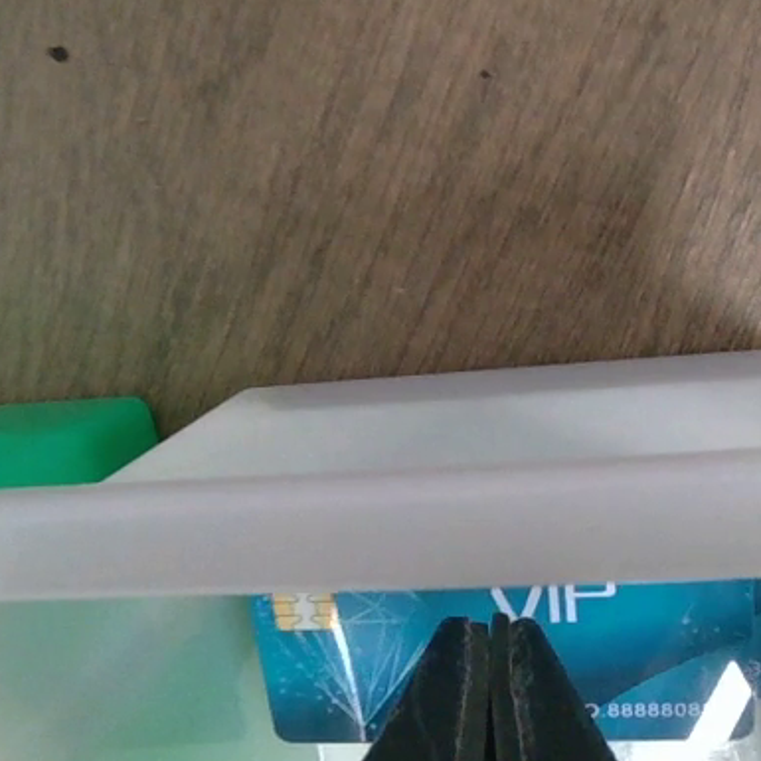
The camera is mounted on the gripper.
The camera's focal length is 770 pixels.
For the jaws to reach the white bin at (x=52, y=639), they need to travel 5cm left, 1cm up and 0cm back.
